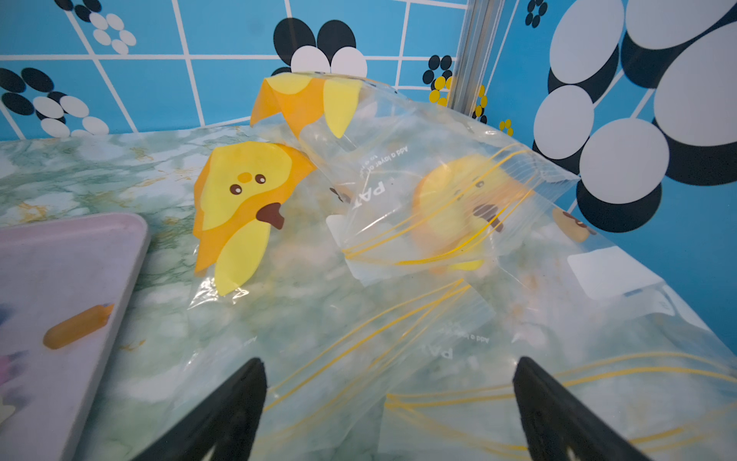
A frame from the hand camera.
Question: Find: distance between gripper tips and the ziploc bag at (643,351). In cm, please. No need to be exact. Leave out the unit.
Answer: 21

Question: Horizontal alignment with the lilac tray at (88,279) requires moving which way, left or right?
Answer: left

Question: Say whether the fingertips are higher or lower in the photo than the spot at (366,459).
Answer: higher

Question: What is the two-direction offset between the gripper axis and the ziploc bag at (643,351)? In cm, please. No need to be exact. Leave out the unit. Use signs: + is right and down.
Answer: (19, 7)

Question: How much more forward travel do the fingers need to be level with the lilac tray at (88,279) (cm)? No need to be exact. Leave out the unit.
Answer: 8

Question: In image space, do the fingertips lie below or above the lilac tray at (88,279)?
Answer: below

